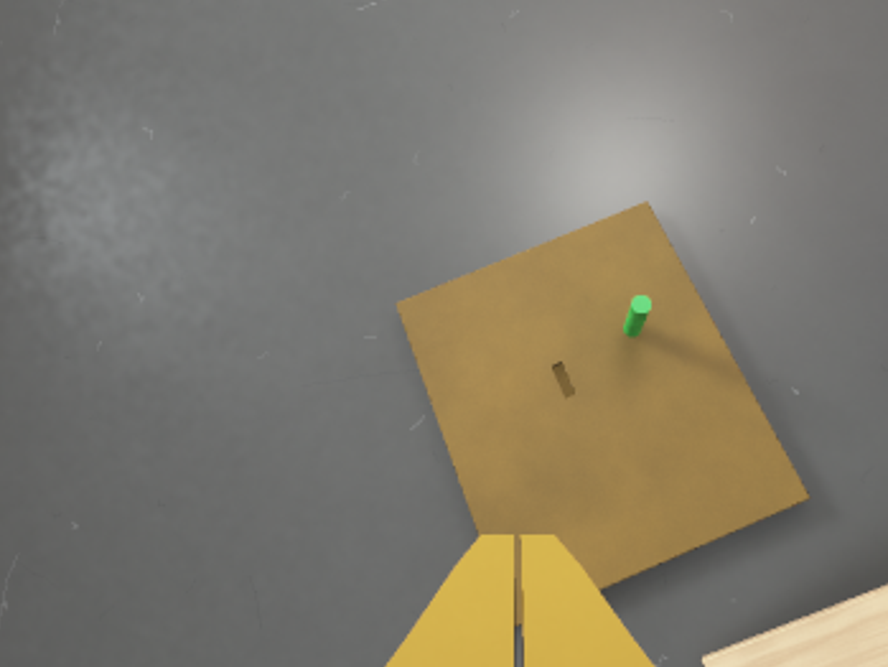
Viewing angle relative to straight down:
19°
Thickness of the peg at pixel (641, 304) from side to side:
0.008 m
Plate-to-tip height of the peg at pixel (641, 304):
0.036 m
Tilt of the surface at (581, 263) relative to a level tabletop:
0°
